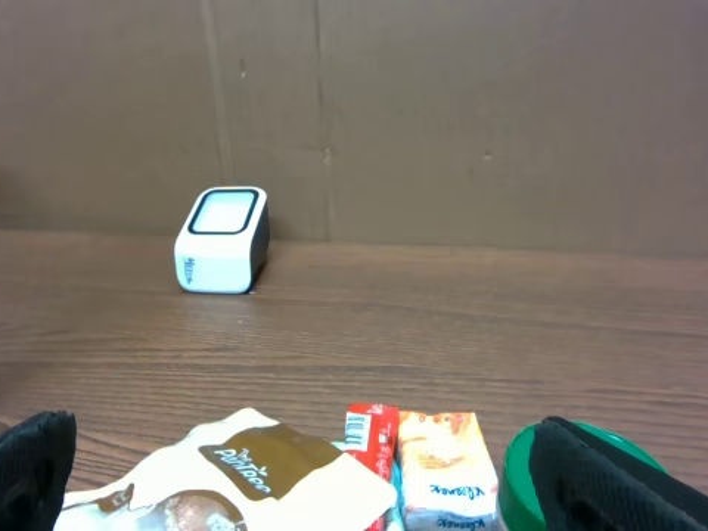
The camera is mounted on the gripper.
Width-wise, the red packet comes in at 29 mm.
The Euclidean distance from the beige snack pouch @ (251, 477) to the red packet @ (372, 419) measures 84 mm.
